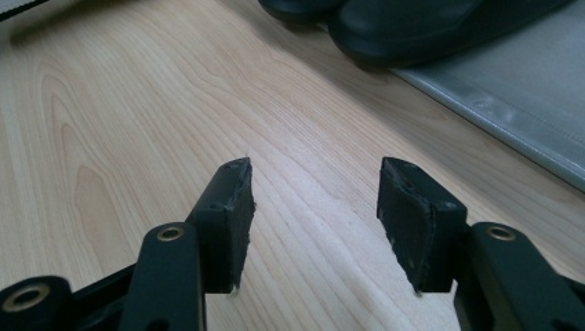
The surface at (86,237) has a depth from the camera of 0.19 meters.
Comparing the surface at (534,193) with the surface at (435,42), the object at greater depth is the surface at (435,42).
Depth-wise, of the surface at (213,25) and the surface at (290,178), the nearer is the surface at (290,178).
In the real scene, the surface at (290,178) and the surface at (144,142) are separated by 0.12 meters, point to point.
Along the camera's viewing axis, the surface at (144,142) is 0.23 meters out.
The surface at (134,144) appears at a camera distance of 0.23 meters.
